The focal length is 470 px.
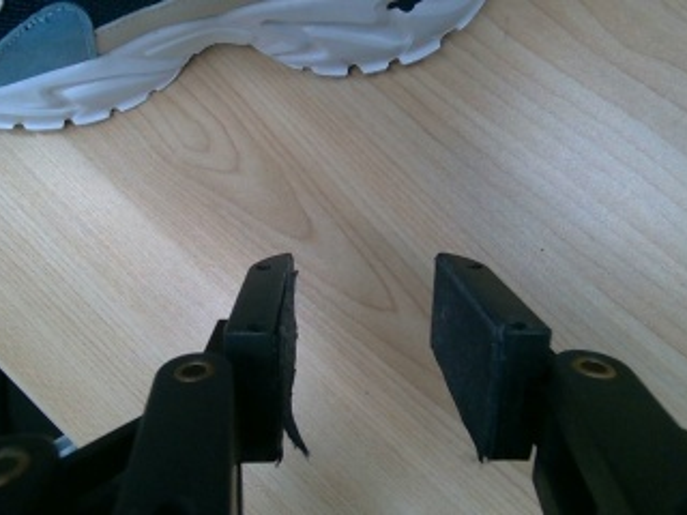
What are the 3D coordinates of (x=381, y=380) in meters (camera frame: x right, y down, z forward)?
(0.013, 0.044, 0.166)

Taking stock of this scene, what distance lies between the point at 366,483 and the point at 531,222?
0.357ft

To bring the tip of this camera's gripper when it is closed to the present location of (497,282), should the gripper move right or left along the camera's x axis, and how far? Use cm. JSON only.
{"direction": "right", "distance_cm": 2.5}

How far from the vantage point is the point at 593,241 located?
0.538 feet

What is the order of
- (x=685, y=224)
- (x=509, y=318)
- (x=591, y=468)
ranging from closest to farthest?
(x=591, y=468) < (x=509, y=318) < (x=685, y=224)

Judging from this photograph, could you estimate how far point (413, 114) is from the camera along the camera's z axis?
168mm

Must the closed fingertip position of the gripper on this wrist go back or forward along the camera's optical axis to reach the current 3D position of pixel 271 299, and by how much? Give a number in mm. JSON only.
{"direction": "back", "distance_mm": 28}

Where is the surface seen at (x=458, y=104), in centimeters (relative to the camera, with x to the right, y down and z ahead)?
(4.1, -5.5, 16.7)

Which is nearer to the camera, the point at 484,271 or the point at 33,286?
the point at 484,271

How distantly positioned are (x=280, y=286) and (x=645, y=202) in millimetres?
139

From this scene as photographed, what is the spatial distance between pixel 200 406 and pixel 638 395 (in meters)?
0.059

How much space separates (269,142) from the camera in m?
0.170

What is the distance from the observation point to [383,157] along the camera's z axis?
0.168 m

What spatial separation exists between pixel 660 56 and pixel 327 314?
146 mm

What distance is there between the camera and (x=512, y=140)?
0.166 metres

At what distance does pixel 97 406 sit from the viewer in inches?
6.70

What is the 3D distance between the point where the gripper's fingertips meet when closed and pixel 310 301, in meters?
0.058

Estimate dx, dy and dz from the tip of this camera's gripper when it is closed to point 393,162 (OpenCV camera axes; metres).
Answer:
(0.013, -0.041, 0.055)

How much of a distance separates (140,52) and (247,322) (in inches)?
4.67

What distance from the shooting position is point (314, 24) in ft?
0.468

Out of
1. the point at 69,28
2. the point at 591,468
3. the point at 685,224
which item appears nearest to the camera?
the point at 591,468

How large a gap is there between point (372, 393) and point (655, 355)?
97mm

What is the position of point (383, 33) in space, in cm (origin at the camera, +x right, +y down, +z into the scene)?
(1.2, -7.1, 14.8)

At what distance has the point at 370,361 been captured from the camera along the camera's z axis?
16.6cm

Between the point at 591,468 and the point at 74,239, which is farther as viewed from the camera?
the point at 74,239

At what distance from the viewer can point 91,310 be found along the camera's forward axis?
0.562 ft
